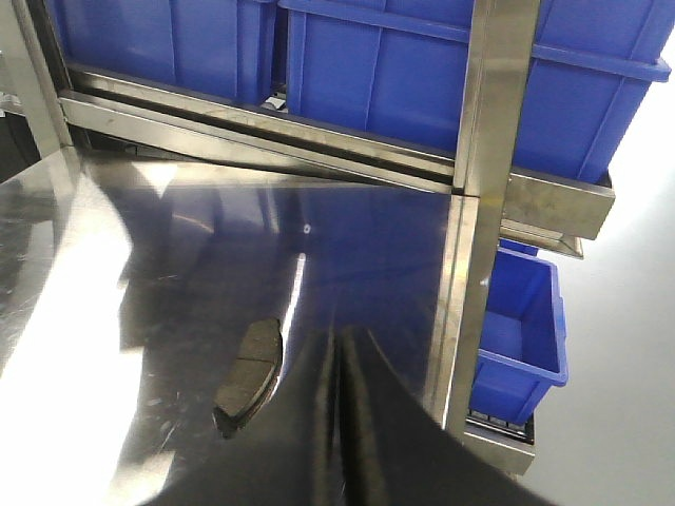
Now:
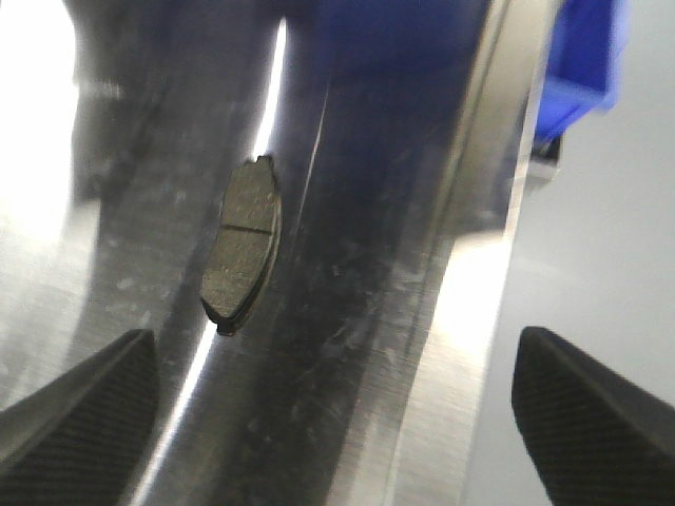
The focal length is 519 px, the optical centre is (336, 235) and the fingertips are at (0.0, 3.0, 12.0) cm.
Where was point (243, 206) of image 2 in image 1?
[255, 345]
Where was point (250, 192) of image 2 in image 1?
[261, 337]
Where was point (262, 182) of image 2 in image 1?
[270, 332]
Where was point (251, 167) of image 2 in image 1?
[264, 322]
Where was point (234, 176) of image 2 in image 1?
[250, 327]
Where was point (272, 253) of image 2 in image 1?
[273, 378]
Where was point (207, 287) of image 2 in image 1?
[220, 396]
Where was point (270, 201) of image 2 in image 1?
[275, 343]
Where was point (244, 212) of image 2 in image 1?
[254, 349]
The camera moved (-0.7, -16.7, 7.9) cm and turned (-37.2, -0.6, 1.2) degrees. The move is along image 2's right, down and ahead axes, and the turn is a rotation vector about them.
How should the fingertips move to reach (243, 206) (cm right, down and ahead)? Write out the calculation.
Same point in image 1: (255, 345)
Lens distortion: small
Corrected for the turn = (255, 345) rotated by (37.2, 0.6, -1.2) degrees = (253, -8)
Shift in y = -8 - 206 = -214 px
Pixels from centre = -8 - 235 = -243 px
Depth = (focal length * move down - pixels from centre * move ahead) / shift = (519 * (-16.7) - (-243) * 7.9) / (-214) = (-8667.3 - (-1919.7)) / (-214) = -6747.6 / (-214) = 31.5 cm
Right of the camera = (x - centre x) * depth / focal length = (243 - 336) * 31.5 / 519 = -5.6 cm
Down from the camera = (y - centre y) * depth / focal length = (206 - 235) * 31.5 / 519 = -1.8 cm
From the fingertips = (right, down, depth) - fingertips = (-5.6, -1.8, 31.5) - (0.0, 3.0, 12.0) = (-5.6, -4.8, 19.5) cm
Between the fingers? no
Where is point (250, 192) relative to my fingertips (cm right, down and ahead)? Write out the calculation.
Same point in image 1: (261, 337)
Lens distortion: small
Corrected for the turn = (261, 337) rotated by (37.2, 0.6, -1.2) degrees = (259, -17)
Shift in y = -17 - 192 = -209 px
Pixels from centre = -17 - 235 = -252 px
Depth = (focal length * move down - pixels from centre * move ahead) / shift = (519 * (-16.7) - (-252) * 7.9) / (-209) = (-8667.3 - (-1990.8)) / (-209) = -6676.5 / (-209) = 31.9 cm
Right of the camera = (x - centre x) * depth / focal length = (250 - 336) * 31.9 / 519 = -5.3 cm
Down from the camera = (y - centre y) * depth / focal length = (192 - 235) * 31.9 / 519 = -2.6 cm
From the fingertips = (right, down, depth) - fingertips = (-5.3, -2.6, 31.9) - (0.0, 3.0, 12.0) = (-5.3, -5.6, 19.9) cm
Between the fingers? no
